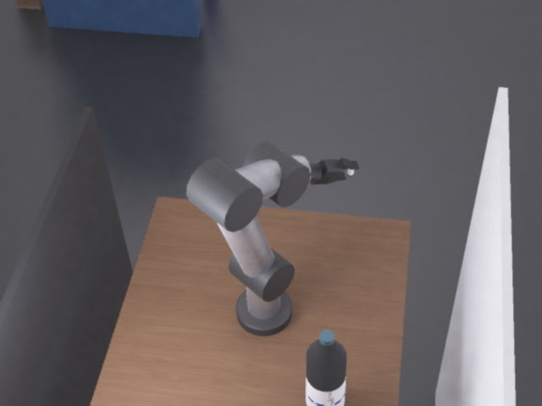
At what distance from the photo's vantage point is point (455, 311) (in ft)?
8.802

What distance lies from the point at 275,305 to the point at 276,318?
0.040 m

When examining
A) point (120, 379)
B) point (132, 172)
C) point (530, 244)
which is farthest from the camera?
point (132, 172)

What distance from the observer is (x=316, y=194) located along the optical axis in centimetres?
379.3

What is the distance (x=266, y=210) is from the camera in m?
2.523

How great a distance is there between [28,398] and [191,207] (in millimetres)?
712

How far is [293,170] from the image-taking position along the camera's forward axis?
200.4 cm

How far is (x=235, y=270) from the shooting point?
2134 mm

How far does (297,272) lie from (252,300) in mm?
222

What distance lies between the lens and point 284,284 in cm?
214.6

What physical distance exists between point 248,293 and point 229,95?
2.175 meters

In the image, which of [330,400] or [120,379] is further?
[120,379]

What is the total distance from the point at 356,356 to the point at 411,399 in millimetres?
1028

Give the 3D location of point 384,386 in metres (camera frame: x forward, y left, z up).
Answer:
(2.138, -0.272, -0.439)

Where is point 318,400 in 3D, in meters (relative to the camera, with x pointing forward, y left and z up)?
(1.994, -0.106, -0.440)

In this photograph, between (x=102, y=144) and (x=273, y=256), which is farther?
(x=102, y=144)

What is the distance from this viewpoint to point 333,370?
6.236 ft

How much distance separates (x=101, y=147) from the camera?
2.457m

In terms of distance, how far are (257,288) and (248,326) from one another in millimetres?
170

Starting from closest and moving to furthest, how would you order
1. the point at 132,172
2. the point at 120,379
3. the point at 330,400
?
the point at 330,400
the point at 120,379
the point at 132,172

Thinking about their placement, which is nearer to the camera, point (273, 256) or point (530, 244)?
point (273, 256)

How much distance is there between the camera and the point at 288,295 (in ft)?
7.494

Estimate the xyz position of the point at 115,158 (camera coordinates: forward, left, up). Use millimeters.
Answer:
(3973, 688, 197)
